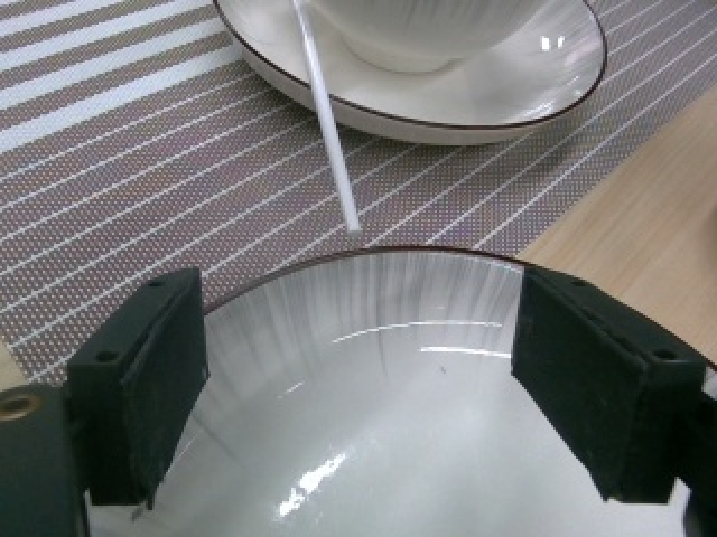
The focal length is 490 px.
<question>What's the additional depth of the surface at <292, 417> compared with the surface at <135, 462> (centimeters)?</question>
<answer>6.5 cm</answer>
<question>Under 10 cm from the camera, the surface at <594, 159>? Yes or no?</question>
<answer>No</answer>
<question>which of the surface at <601, 68> and the surface at <256, 372> does the camera see from farther away</question>
<answer>The surface at <601, 68></answer>
